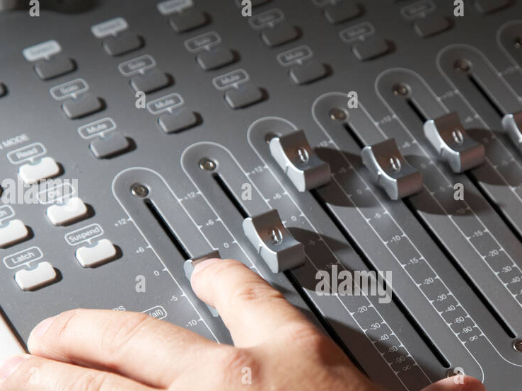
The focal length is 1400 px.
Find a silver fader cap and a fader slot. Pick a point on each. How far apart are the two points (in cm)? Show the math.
Silver fader cap: at (299, 160), depth ≈ 48.3 cm
Fader slot: at (454, 251), depth ≈ 47.9 cm
Gap in the image plane ≈ 6.1 cm
Depth gap = 48.3 - 47.9 = 0.4 cm
Straight-line distance = √(gap in the image plane² + depth gap²) = √(6.1² + 0.4²) = 6.1 cm
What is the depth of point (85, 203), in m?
0.474
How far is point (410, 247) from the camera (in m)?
0.478
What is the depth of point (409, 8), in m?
0.540
